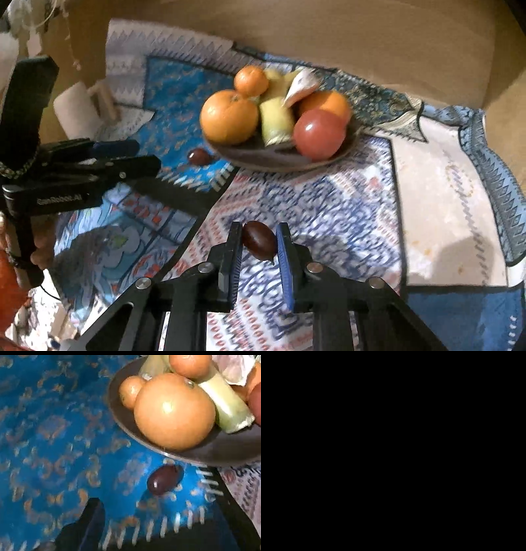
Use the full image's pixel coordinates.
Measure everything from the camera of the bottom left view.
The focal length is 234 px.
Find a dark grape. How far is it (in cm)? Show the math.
Location: (164, 478)
Endpoints: (157, 468), (173, 489)
Apparent span = √((173 - 157)² + (489 - 468)²) = 26 px
Physical span ≈ 2.0 cm
Distance from the camera = focal length · physical span / apparent span = 234 · 2.0 / 26 = 18.0 cm
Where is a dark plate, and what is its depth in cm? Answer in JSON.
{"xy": [234, 453], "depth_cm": 19.4}
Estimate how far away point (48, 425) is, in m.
0.205
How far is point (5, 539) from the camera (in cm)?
12.7
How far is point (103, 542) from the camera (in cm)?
14.0
